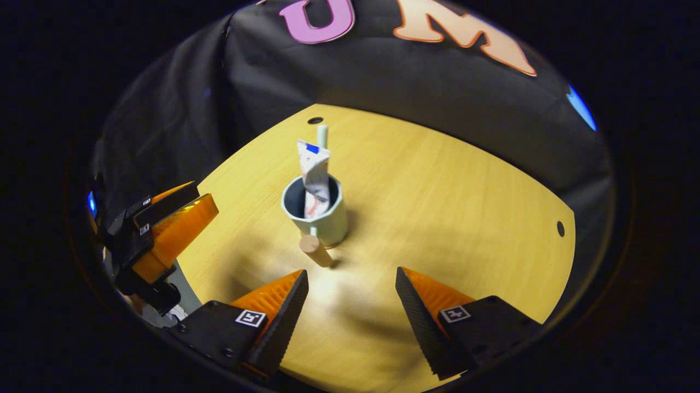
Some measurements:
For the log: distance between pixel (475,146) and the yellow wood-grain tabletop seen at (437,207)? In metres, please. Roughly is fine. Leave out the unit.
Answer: 0.33
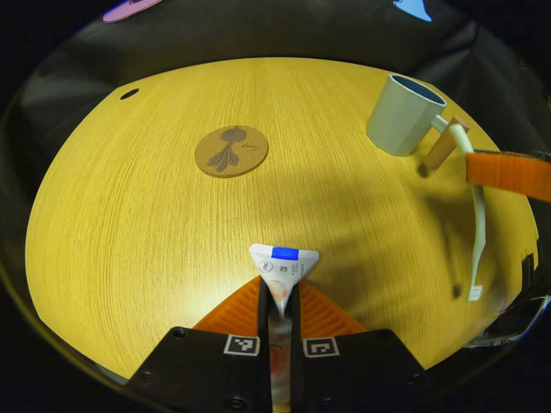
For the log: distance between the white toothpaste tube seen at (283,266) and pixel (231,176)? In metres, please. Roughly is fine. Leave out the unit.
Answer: 0.11
